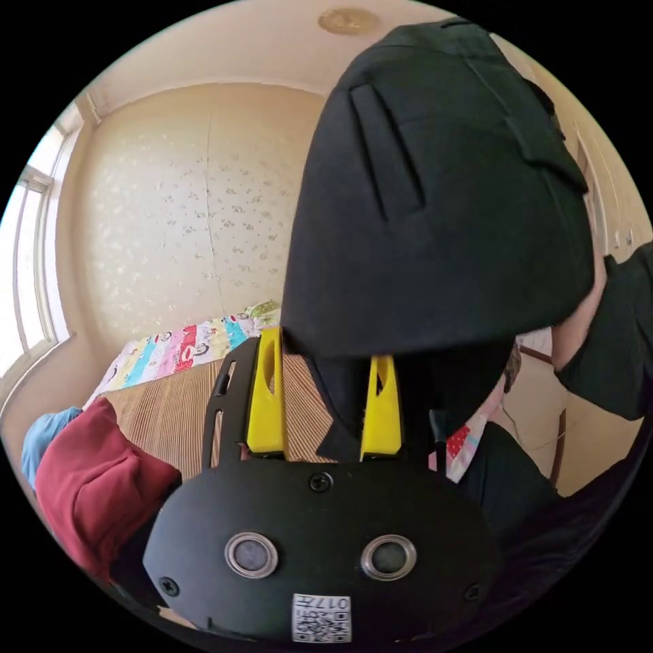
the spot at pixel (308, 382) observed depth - 88.9 centimetres
